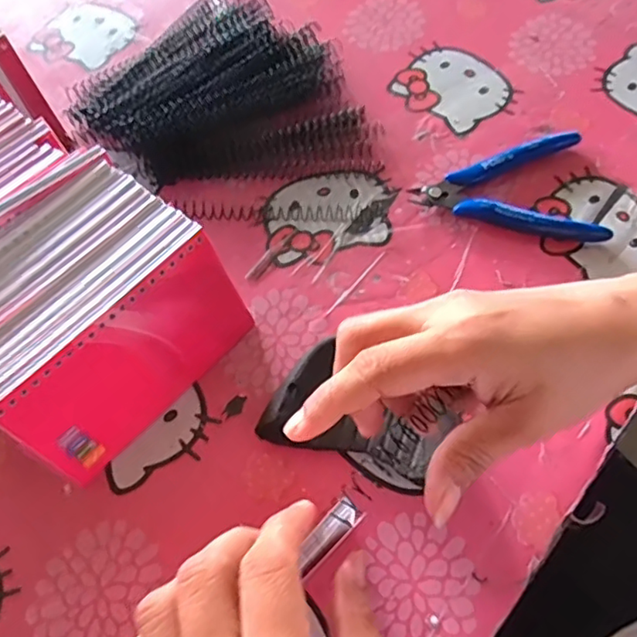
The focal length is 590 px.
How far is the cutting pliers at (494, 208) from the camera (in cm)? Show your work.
Opposite edges: (410, 191), (580, 135)
True span parallel to the image plane ≈ 11.6 cm
Span in pixels = √((580 - 410)² + (191 - 135)²) = 179 px
Distance = focal length · true span / span in pixels = 590 · 11.6 / 179 = 38.2 cm
